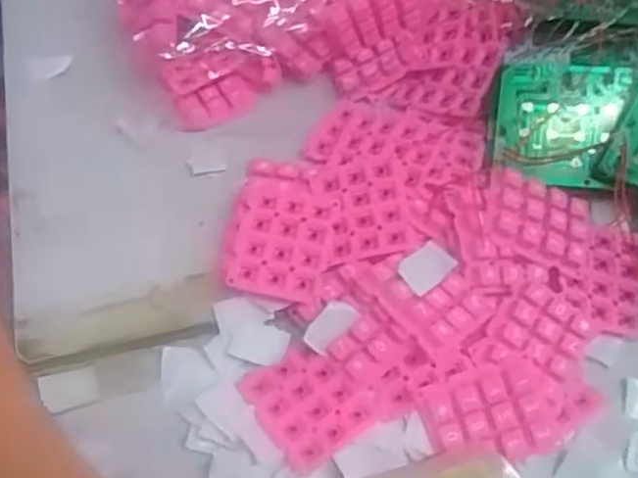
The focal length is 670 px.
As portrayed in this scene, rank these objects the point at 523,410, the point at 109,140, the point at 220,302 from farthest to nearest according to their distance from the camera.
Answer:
1. the point at 109,140
2. the point at 220,302
3. the point at 523,410

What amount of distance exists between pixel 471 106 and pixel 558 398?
6.79 inches

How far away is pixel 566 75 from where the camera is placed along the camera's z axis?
38.6 cm

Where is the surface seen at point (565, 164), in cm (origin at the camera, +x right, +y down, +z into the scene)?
(13.9, -4.2, 38.7)

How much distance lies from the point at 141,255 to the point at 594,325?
0.252 metres

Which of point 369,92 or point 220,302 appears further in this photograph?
point 369,92

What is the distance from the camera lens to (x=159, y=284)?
37.2cm

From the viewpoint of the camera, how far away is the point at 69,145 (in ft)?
1.352

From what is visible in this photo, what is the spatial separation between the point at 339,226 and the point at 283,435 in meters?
0.113

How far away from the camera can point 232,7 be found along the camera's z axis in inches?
15.67

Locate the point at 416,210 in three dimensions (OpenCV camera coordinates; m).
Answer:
(0.054, -0.016, 0.378)

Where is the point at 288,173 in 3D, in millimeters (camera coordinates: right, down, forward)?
(-18, -39, 402)

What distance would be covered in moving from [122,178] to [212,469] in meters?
0.183

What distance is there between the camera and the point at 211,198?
1.316 feet

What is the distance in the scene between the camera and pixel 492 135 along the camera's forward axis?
1.308 feet

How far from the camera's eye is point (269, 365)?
1.156 ft

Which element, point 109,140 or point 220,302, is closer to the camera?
point 220,302

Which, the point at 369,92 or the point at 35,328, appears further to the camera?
the point at 369,92

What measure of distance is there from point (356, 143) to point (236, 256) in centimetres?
10.1

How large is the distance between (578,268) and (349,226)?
0.124 metres

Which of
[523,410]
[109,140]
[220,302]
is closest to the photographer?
[523,410]

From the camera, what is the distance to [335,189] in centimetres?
38.1

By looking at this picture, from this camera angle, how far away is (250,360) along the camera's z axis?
352 millimetres
